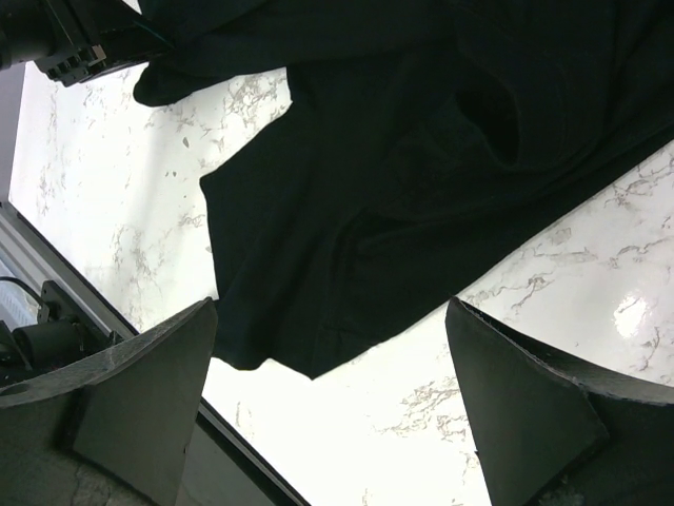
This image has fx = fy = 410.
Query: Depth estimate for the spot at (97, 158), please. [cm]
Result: 47.3
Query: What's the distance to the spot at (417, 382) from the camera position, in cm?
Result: 28.1
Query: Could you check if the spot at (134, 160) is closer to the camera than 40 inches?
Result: Yes
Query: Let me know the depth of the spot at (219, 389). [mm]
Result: 389
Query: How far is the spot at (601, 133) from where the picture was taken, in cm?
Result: 20.2
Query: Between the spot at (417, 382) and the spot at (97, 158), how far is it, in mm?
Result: 432
